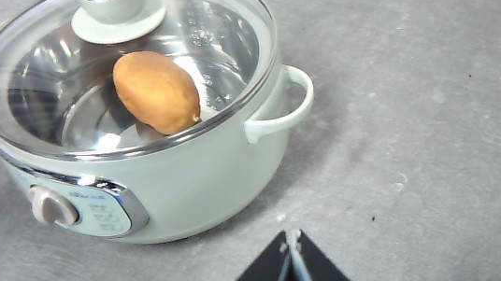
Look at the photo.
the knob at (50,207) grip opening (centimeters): 3
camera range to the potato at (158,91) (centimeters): 36
